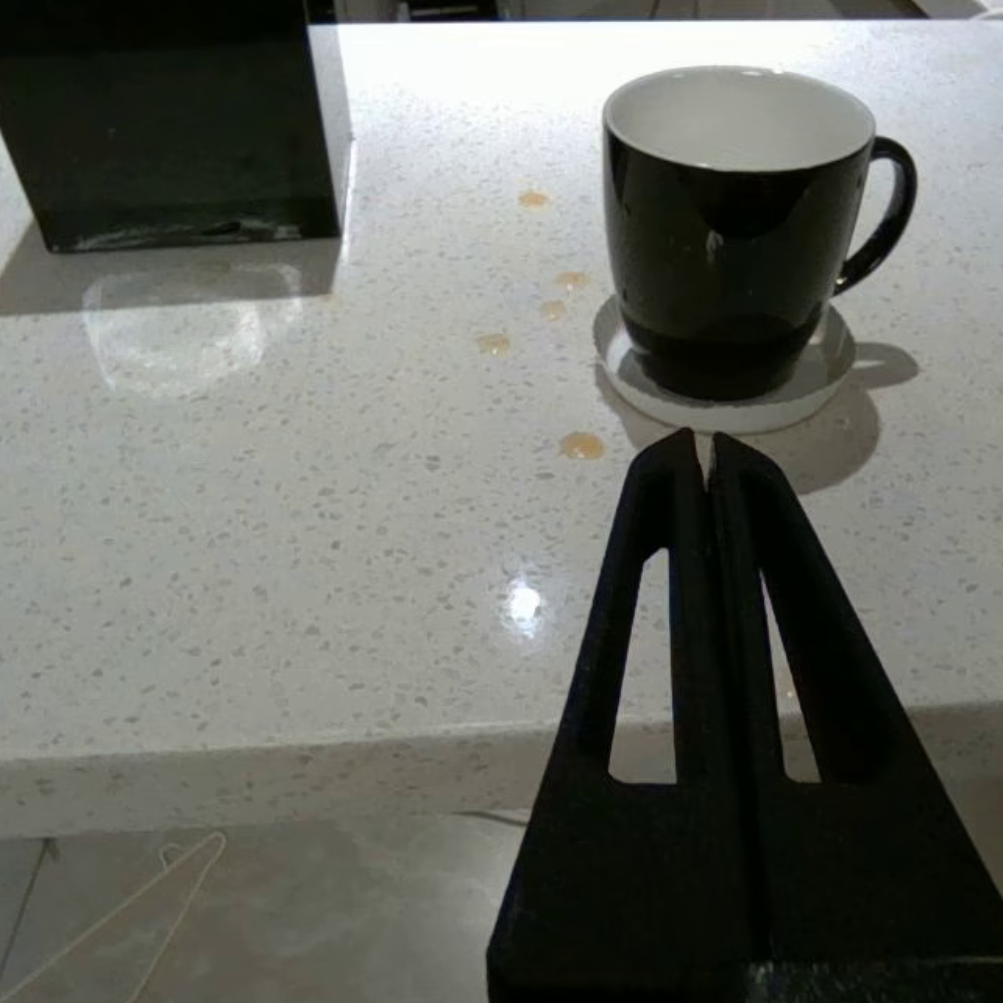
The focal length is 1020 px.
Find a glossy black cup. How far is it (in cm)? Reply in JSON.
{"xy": [743, 144], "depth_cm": 37.7}
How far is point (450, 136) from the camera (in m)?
0.575
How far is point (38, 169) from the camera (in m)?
0.441
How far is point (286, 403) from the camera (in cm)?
38.8
